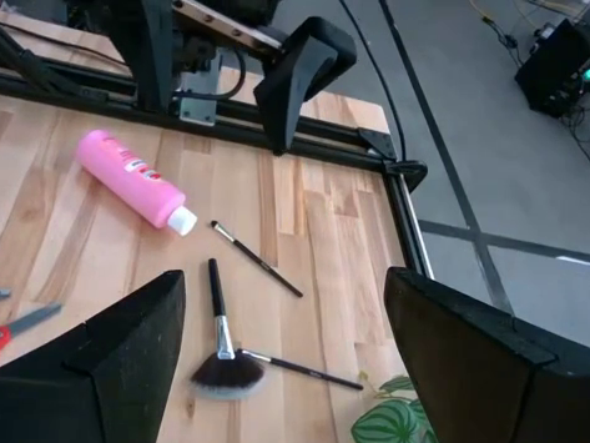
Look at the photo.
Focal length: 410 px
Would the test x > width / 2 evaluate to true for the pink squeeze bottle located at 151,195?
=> no
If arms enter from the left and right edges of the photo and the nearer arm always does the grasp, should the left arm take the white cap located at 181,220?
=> yes
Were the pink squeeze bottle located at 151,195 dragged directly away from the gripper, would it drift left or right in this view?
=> left
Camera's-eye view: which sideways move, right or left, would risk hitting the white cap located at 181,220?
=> left
